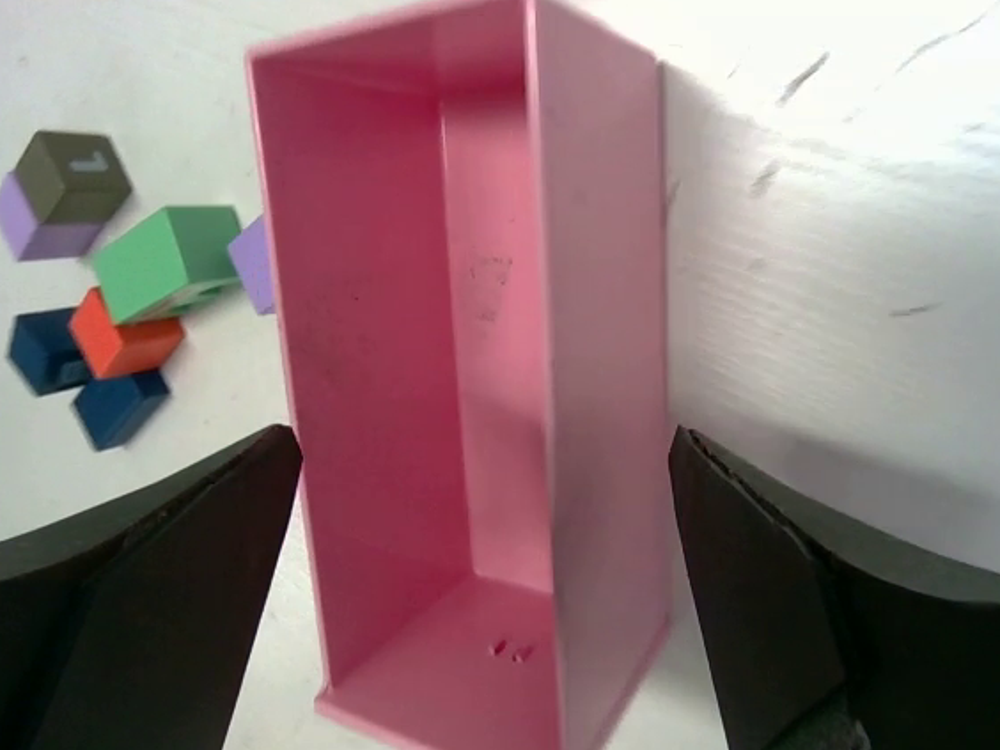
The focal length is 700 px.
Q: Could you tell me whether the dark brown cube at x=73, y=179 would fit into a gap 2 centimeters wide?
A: no
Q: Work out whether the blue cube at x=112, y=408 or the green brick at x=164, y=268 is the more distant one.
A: blue cube
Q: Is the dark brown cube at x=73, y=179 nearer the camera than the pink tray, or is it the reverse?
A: pink tray
